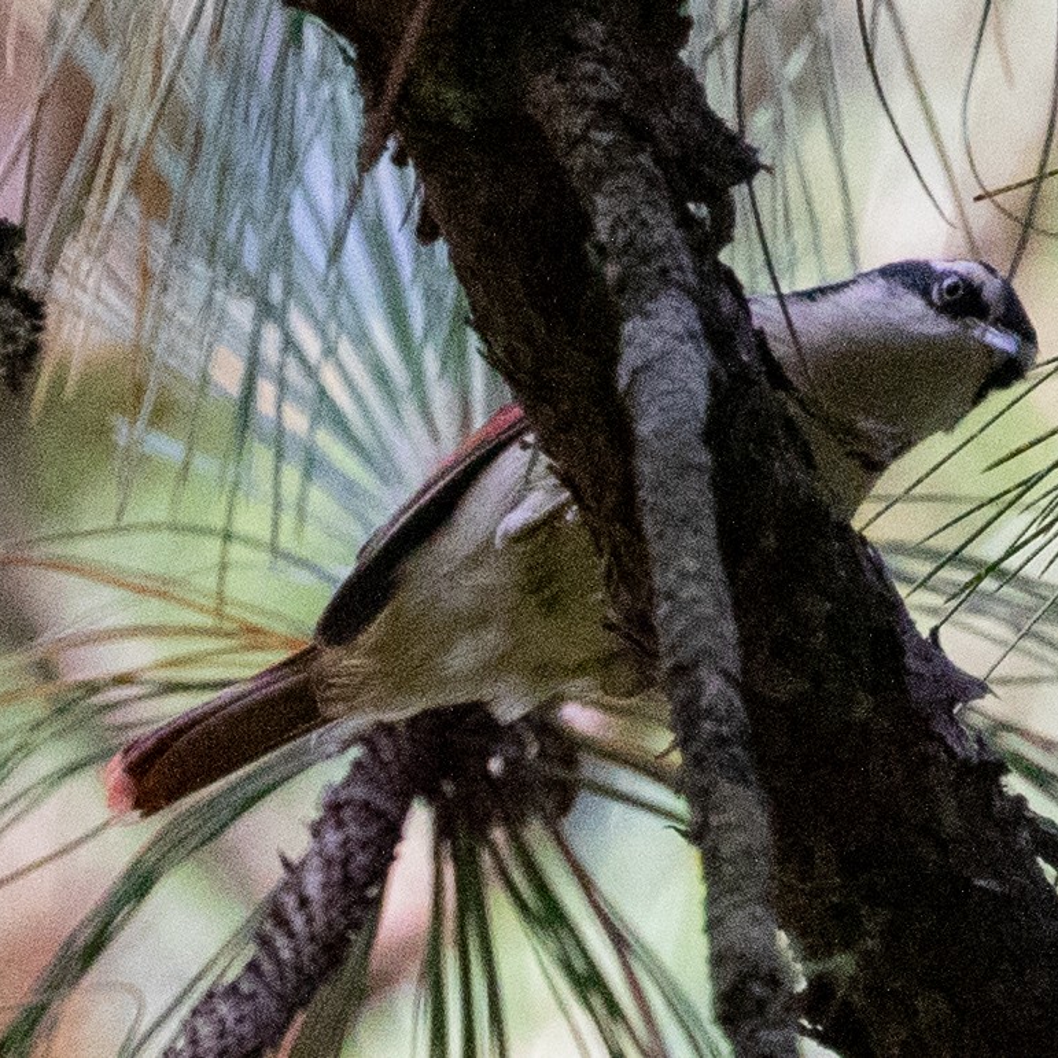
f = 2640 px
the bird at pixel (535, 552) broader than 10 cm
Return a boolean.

False

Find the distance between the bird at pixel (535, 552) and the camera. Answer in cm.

Approx. 43.2 cm

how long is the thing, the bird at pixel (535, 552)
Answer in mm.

Approx. 172 mm

